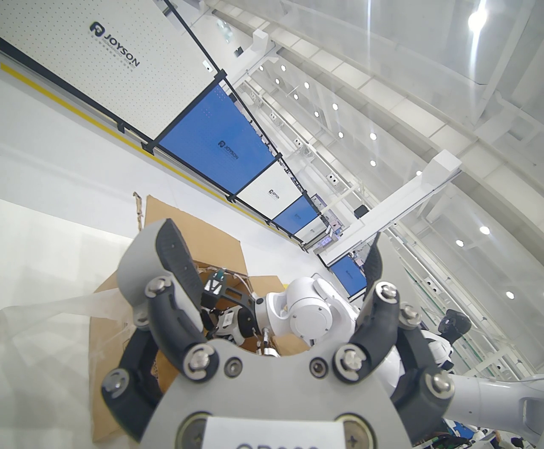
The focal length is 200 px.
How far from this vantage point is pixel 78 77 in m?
1.503

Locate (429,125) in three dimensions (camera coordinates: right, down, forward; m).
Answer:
(4.203, -2.734, 5.389)

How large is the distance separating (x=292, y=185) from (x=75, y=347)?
397.8cm

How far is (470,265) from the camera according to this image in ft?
21.091

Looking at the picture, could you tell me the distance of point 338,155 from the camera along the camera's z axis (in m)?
7.693

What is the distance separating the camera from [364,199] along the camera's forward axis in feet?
24.312

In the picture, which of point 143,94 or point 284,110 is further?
point 284,110

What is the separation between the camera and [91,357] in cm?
29.4

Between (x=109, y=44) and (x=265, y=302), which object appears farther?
(x=109, y=44)

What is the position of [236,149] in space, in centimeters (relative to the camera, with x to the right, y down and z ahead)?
(-56.8, -105.6, 285.8)

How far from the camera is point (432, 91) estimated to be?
16.518 ft

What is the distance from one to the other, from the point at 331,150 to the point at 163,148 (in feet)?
21.992

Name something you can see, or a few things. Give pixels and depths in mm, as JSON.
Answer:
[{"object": "box", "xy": [199, 247], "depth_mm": 461}]

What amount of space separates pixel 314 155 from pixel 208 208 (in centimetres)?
571.6

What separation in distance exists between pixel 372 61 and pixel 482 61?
9.297 feet

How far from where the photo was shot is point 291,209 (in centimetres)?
472.3

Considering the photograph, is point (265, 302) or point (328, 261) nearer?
point (265, 302)

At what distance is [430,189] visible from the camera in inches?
212.05
